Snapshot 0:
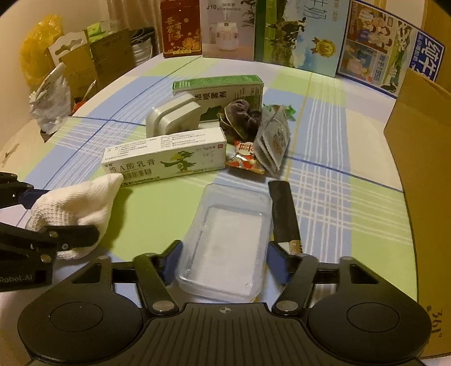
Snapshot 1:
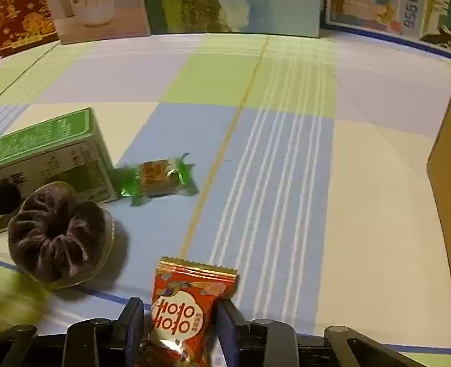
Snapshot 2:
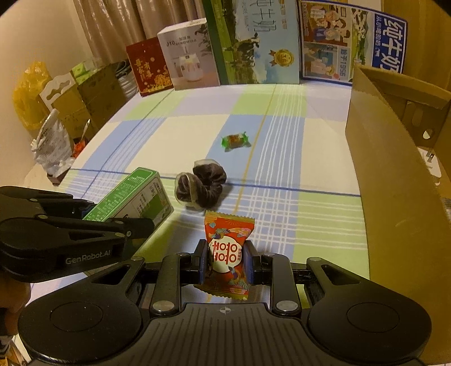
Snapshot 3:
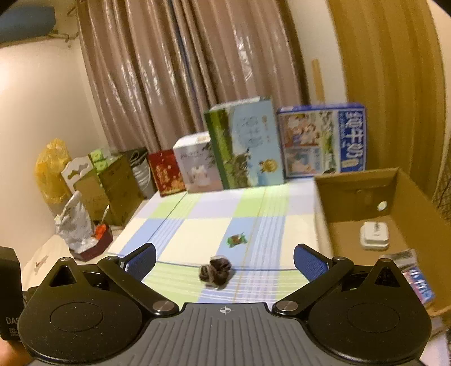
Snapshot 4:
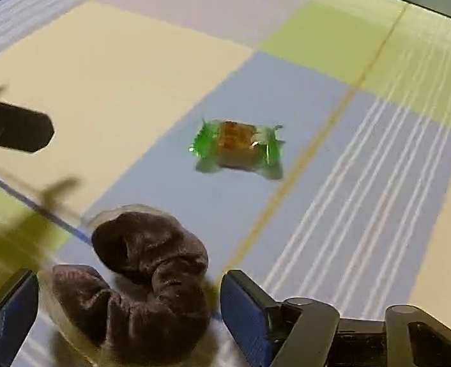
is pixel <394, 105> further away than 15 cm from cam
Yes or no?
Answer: Yes.
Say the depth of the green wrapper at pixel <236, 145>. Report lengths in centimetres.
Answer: The green wrapper at pixel <236, 145> sits about 23.1 cm away.
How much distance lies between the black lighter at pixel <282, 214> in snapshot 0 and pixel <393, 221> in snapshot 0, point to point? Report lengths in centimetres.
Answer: I get 13.9 cm.
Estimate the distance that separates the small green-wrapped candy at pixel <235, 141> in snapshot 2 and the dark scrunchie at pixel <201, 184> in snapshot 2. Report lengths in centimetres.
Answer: About 11.8 cm, straight-line.
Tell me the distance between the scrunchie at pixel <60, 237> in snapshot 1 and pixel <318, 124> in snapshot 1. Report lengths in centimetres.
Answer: Around 20.2 cm.
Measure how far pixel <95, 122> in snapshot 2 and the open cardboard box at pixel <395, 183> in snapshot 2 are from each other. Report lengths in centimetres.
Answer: 128.2 cm
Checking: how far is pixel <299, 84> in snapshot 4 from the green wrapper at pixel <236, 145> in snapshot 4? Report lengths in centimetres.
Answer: approx 8.4 cm
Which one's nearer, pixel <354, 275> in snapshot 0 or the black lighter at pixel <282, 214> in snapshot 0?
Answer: Pixel <354, 275> in snapshot 0 sits closer.
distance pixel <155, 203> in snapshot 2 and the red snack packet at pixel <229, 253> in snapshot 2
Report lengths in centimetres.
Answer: Approximately 10.2 cm.
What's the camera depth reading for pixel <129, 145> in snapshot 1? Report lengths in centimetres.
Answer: 25.5 cm or so.
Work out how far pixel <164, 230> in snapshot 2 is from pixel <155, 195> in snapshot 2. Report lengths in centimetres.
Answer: Best guess: 7.6 cm.
